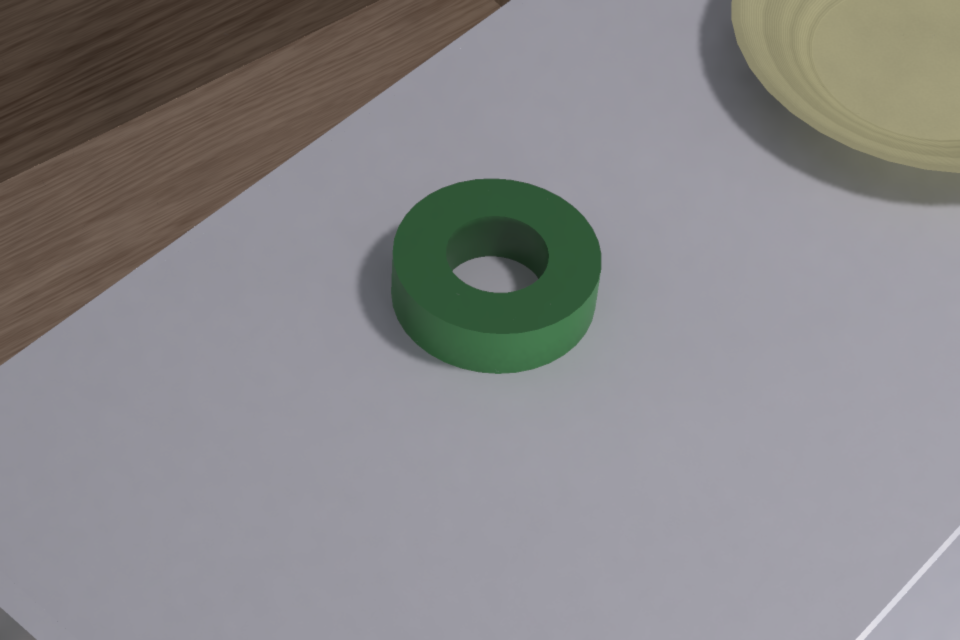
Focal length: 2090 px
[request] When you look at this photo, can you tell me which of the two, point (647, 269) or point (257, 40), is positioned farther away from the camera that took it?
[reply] point (257, 40)
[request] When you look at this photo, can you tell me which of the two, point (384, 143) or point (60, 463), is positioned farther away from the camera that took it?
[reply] point (384, 143)
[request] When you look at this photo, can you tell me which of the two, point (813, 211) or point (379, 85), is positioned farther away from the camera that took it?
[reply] point (379, 85)
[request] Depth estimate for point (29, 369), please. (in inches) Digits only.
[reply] 24.9
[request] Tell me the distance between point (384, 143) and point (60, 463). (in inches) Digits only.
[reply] 6.5
